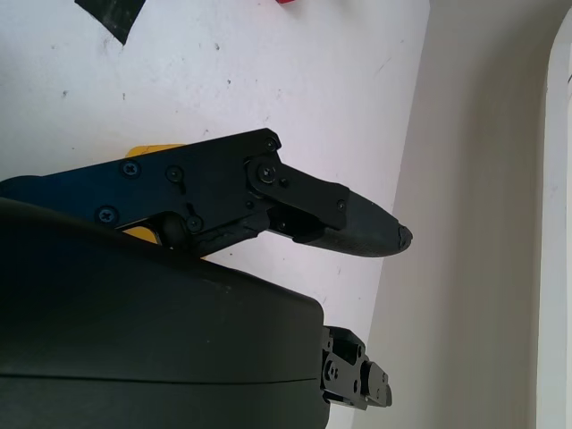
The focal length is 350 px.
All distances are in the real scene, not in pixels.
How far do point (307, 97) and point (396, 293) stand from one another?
16.74 inches

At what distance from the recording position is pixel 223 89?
27.2cm

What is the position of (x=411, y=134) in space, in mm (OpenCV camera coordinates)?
(258, -177, 768)

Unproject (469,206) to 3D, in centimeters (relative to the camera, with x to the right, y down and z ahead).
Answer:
(34.0, -1.8, 67.6)

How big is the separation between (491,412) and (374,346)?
0.20 metres

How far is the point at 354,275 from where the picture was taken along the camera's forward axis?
1.816ft

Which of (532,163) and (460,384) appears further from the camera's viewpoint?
(532,163)

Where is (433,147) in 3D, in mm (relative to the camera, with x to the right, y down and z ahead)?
(295, -145, 742)

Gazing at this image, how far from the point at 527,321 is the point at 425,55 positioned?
2.013 ft

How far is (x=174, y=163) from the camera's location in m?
0.08

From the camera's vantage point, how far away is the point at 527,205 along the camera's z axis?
0.64 metres

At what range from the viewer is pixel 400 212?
71.4cm

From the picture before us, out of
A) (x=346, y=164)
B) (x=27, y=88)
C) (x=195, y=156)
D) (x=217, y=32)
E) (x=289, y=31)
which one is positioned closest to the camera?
(x=195, y=156)

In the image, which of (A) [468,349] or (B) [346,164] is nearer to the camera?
(B) [346,164]

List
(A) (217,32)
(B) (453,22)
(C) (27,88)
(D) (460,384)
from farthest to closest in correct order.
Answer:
(B) (453,22)
(D) (460,384)
(A) (217,32)
(C) (27,88)

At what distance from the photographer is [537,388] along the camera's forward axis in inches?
19.56

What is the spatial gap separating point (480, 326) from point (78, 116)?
0.65m

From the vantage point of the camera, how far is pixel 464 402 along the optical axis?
1.859ft

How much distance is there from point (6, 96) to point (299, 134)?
0.27 m

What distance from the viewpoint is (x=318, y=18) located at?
396 mm

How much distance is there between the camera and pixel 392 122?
685 mm

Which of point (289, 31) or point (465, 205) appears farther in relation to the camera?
point (465, 205)

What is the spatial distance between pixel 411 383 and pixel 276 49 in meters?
0.57
